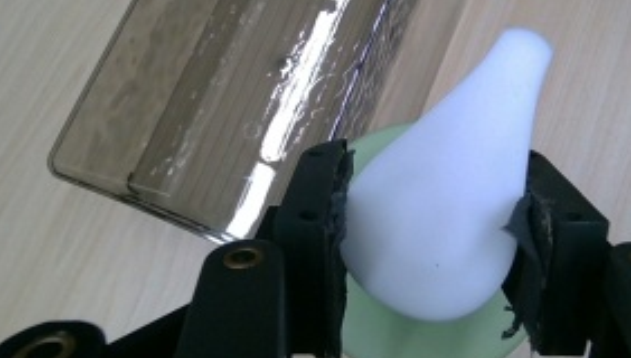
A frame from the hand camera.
Operator: What's the depth to the bin located at 238,66 (cm)?
Robot: I'd estimate 37.4 centimetres.
Operator: What's the depth to the spot at 88,218 (cm)?
Robot: I'd estimate 37.8 centimetres.
Operator: What's the depth to the spot at 497,148 (cm)?
Robot: I'd estimate 9.3 centimetres.
Operator: What's the depth to the spot at 448,10 (cm)?
Robot: I'd estimate 34.7 centimetres.
